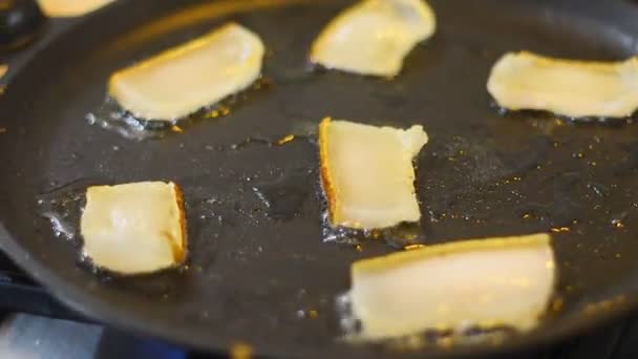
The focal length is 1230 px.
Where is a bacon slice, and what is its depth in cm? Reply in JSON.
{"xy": [454, 287], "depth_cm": 37.4}
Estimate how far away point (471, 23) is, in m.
0.514
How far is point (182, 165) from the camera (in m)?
0.443
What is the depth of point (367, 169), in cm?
42.6
